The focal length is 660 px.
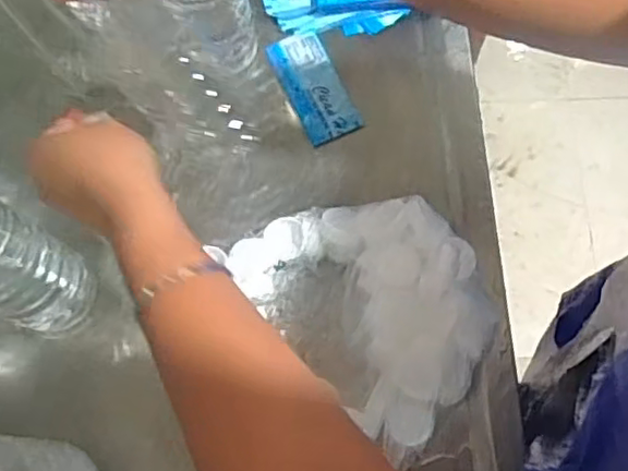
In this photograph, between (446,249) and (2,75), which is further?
(2,75)

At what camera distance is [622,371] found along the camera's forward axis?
0.27 meters

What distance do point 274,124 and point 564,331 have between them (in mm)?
329

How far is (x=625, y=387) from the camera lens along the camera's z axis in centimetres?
26.3

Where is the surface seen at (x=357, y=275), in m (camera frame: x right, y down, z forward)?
(0.034, 0.030, 0.475)

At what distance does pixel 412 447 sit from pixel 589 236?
1081 millimetres

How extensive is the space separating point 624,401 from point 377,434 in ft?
0.67

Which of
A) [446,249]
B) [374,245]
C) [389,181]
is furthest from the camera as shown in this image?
[389,181]

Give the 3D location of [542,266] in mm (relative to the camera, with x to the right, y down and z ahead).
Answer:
(493, 69, 1353)

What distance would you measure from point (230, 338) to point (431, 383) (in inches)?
5.83

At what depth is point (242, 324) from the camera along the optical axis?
352 mm

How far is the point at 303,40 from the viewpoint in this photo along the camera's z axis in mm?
562

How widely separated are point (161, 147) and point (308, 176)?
0.11 m

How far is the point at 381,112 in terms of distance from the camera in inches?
21.43

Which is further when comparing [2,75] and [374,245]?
[2,75]

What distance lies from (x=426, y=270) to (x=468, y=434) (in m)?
0.12

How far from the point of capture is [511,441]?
0.43 meters

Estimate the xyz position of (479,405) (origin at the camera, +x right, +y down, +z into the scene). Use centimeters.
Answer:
(11.9, 12.1, 45.1)

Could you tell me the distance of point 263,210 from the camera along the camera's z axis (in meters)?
0.52

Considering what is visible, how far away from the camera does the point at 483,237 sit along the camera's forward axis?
0.50 m

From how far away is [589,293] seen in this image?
0.58 meters

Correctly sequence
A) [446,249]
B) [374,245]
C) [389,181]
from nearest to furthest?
1. [446,249]
2. [374,245]
3. [389,181]
